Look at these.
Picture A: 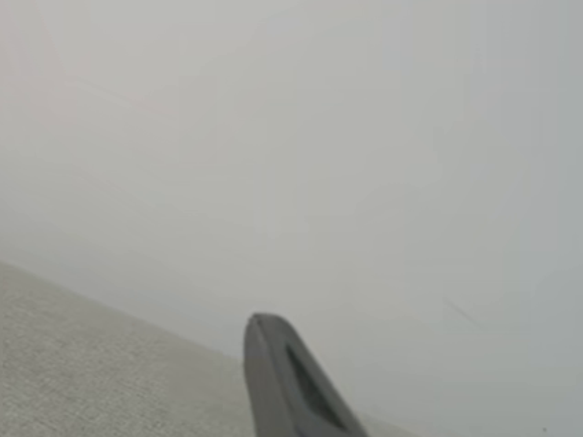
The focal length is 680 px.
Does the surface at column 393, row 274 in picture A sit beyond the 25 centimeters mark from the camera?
Yes
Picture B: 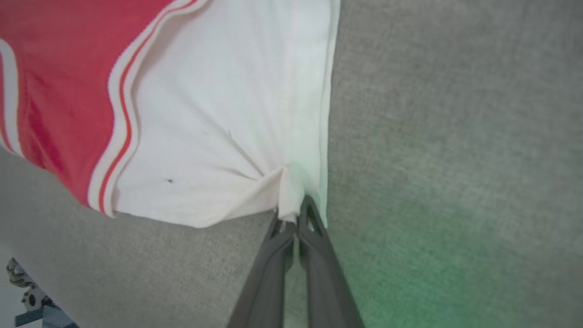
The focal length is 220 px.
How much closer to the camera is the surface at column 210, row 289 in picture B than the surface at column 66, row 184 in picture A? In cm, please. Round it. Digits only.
45
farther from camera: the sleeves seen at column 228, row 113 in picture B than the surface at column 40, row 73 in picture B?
No
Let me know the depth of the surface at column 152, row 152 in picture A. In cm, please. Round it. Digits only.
53
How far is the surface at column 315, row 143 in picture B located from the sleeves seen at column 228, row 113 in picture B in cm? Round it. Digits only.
4
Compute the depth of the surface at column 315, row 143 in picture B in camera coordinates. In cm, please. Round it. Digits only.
9
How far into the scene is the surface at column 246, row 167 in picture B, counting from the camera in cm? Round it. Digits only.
10
